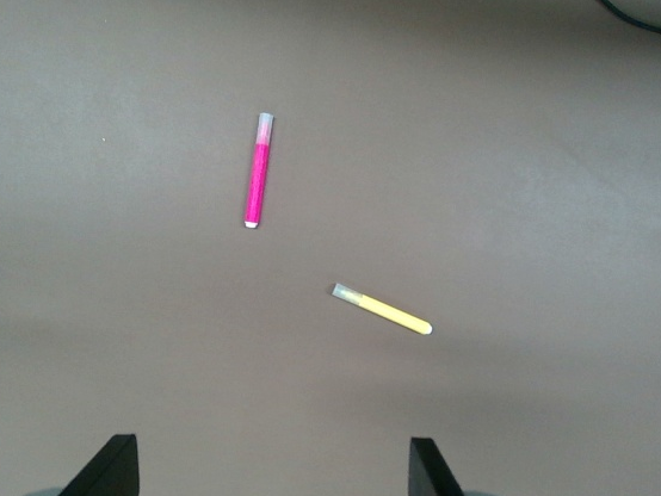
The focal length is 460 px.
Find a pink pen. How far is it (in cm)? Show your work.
Pixel: (265, 118)
Edge pixels: (251, 226), (267, 113)
Size in pixels = sqrt((267 - 251)**2 + (226 - 113)**2) = 114 px
True size ~ 13.3 cm
Depth = focal length * true size / size in pixels = 460 * 13.3 / 114 = 53.7 cm
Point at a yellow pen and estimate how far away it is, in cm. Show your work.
Pixel: (350, 296)
Edge pixels: (335, 288), (431, 331)
Size in pixels = sqrt((431 - 335)**2 + (331 - 288)**2) = 105 px
True size ~ 13.2 cm
Depth = focal length * true size / size in pixels = 460 * 13.2 / 105 = 57.8 cm
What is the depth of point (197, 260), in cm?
56.4
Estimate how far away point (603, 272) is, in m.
0.578
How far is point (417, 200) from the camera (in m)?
0.560
